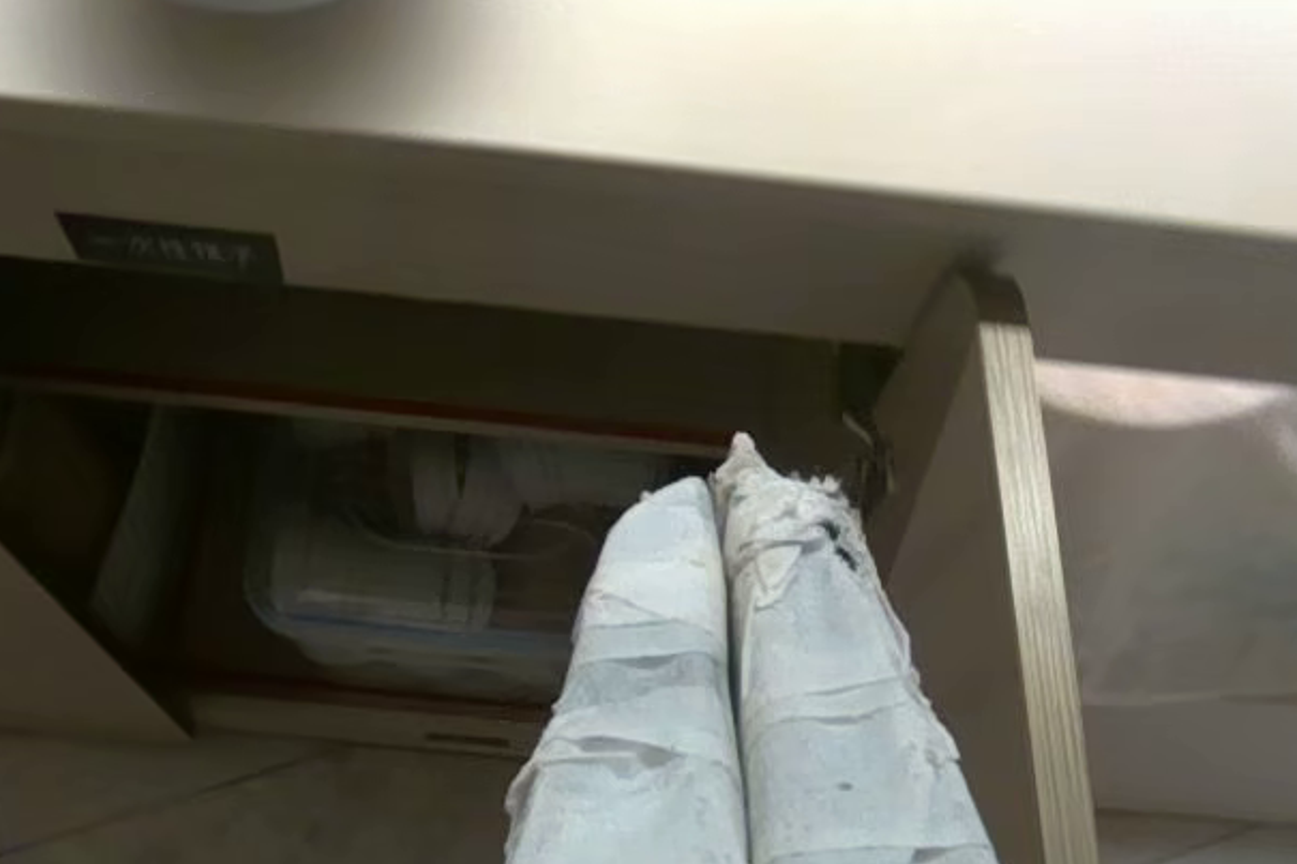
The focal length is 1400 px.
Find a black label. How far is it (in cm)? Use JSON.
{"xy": [179, 249], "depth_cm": 45.4}
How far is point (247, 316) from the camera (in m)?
0.82
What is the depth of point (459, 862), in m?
1.26
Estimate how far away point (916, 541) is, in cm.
45.9
